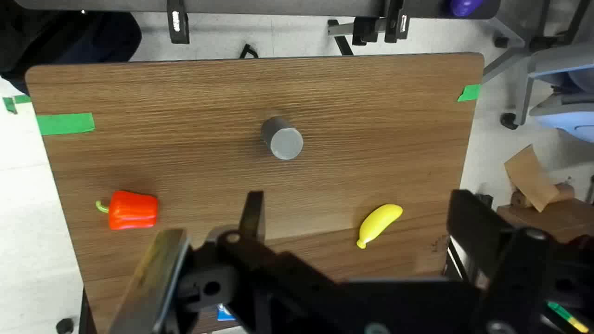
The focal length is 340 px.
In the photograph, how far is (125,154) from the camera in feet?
1.473

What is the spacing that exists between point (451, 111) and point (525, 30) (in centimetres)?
88.0

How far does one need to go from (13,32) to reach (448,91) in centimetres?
81.4

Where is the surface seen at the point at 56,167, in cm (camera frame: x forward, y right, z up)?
(43.3, -30.8, 0.2)

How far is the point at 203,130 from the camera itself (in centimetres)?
46.6

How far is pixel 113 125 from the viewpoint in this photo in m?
0.433

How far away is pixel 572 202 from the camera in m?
1.771

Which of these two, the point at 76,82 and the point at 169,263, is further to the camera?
the point at 76,82

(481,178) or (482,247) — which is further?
(481,178)

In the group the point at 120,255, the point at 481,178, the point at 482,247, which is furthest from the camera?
the point at 481,178

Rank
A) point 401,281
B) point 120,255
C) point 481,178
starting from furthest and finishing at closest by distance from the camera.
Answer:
point 481,178, point 120,255, point 401,281

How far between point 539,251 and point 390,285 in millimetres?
50

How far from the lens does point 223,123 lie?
18.51 inches

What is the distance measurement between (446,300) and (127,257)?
0.520 m

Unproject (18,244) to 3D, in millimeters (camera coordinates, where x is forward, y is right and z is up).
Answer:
(1196, -982, -267)

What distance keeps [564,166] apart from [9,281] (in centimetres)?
256.2

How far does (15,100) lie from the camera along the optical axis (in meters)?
1.034

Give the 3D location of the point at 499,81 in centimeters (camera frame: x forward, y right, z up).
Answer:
(149.0, 87.5, 37.9)

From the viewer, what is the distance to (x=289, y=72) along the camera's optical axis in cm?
46.9

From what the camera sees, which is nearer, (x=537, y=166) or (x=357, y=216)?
(x=357, y=216)

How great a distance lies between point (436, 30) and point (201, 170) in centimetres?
118.4

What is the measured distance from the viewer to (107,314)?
53.8cm

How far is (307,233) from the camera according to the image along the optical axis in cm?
57.6
